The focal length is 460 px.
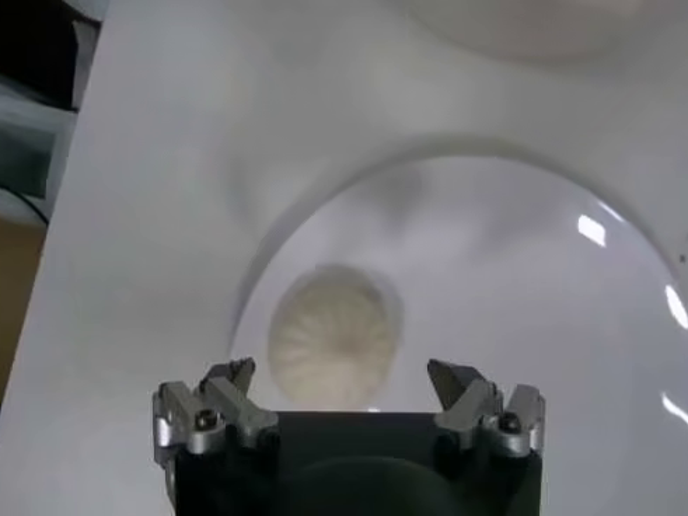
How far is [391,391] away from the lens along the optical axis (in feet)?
1.042

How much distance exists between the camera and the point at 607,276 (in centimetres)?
33.0

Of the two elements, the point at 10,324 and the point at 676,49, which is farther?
the point at 10,324

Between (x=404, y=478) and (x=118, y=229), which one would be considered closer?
(x=404, y=478)

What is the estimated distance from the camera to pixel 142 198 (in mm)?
315

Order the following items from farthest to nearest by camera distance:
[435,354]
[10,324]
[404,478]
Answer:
[10,324] > [435,354] > [404,478]

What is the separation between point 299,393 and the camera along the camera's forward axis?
0.909ft

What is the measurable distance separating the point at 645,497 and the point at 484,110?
294 millimetres

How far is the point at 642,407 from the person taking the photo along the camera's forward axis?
0.330 meters

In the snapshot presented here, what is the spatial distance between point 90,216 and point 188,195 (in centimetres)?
7.0

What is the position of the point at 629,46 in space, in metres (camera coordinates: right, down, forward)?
(0.210, -0.155, 0.351)

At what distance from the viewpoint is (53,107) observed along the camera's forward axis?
0.792 m

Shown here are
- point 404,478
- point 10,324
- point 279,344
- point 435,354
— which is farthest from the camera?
point 10,324

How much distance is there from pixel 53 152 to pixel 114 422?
68.6 cm

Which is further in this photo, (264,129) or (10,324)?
(10,324)

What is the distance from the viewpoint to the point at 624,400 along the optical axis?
32.9cm

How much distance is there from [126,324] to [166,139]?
0.132 meters

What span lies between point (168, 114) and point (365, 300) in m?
0.189

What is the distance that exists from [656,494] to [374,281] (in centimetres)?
24.7

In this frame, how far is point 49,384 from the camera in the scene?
0.302 meters

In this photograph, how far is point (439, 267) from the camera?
1.059 ft

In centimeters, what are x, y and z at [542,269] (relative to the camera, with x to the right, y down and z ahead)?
(13.8, 0.8, 32.8)

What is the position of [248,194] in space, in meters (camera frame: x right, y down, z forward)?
(-0.067, -0.044, 0.321)
